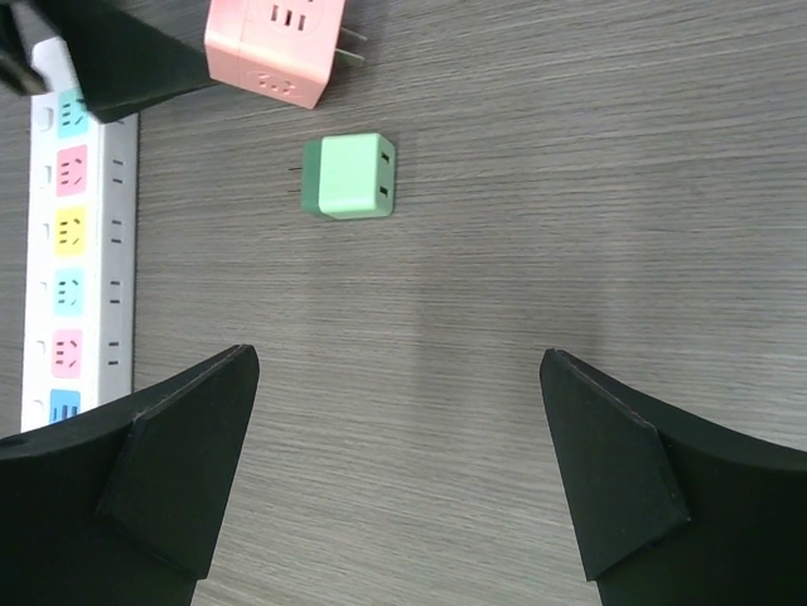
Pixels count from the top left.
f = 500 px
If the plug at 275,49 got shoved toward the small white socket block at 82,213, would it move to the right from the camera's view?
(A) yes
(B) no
B
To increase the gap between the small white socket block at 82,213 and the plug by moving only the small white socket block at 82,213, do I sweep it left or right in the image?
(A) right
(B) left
B
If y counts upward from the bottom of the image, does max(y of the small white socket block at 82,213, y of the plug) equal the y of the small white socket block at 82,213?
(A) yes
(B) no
B
